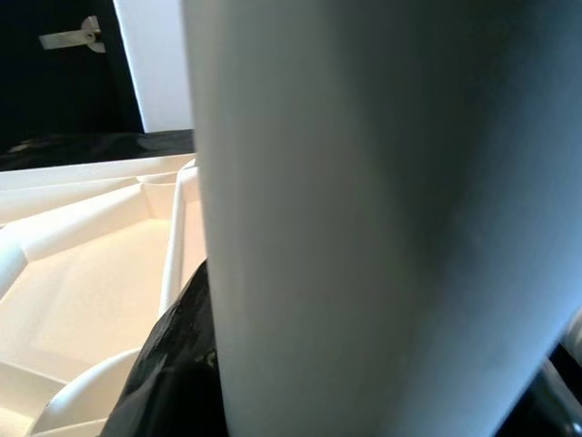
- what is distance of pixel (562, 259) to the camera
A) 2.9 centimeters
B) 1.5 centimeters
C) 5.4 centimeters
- C)
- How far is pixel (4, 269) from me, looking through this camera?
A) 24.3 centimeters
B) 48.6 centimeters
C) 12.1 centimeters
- A)
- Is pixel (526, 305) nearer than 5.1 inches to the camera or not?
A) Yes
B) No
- A)
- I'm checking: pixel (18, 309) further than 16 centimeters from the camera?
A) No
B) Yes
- B)
